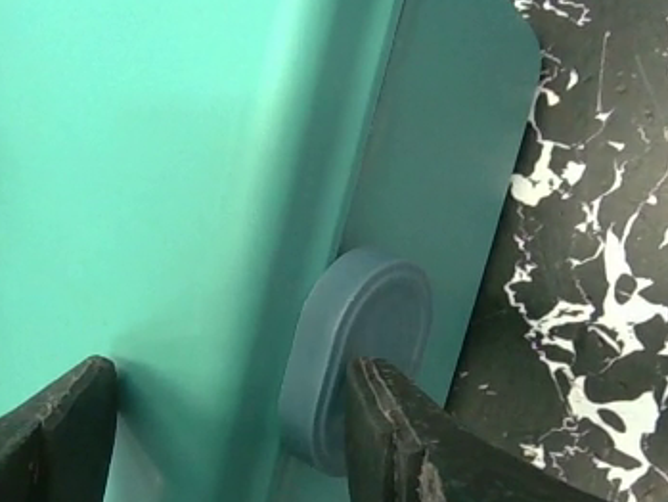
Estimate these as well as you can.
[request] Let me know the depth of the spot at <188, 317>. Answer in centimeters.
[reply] About 13.8 cm.
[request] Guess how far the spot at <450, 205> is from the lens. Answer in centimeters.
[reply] Close to 21.0 cm.
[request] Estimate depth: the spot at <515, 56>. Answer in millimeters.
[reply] 228 mm or so.
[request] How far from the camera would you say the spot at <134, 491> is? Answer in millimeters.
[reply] Looks like 143 mm.
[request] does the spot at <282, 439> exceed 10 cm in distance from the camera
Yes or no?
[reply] Yes
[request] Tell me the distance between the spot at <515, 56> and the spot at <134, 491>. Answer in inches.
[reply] Just about 6.4 in.
